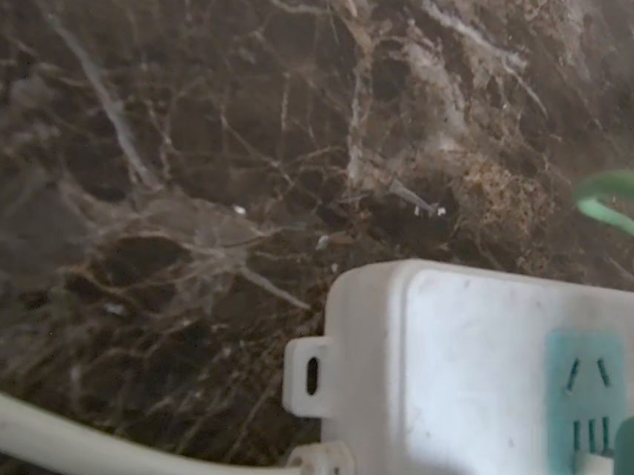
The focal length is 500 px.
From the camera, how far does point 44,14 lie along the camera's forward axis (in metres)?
0.10

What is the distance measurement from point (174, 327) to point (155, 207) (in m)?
0.02

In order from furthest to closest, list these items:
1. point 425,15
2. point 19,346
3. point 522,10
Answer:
point 522,10, point 425,15, point 19,346

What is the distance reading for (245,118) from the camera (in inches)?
4.53

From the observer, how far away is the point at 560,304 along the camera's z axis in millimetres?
111

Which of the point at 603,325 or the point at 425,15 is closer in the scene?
the point at 603,325

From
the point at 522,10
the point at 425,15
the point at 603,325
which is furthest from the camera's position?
the point at 522,10

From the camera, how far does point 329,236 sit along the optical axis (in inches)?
4.73

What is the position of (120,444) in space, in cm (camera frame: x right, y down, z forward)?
(-3.2, 3.3, 9.2)

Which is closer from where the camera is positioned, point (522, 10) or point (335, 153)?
point (335, 153)

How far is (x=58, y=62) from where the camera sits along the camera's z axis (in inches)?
3.93

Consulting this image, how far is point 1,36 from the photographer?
96mm

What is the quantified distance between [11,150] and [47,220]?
1.2 centimetres

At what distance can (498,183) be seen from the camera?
0.15 m

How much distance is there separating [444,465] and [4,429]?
0.07 m

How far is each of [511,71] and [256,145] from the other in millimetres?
99

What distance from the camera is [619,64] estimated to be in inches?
7.95

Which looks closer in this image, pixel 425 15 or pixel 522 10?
pixel 425 15

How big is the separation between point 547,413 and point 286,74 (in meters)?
0.10

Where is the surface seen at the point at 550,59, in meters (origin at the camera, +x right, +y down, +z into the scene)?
(0.087, -0.062, 0.176)

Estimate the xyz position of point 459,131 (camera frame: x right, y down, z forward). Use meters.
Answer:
(0.044, -0.030, 0.147)

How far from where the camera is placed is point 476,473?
3.67 inches

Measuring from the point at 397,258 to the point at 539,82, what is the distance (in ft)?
0.30
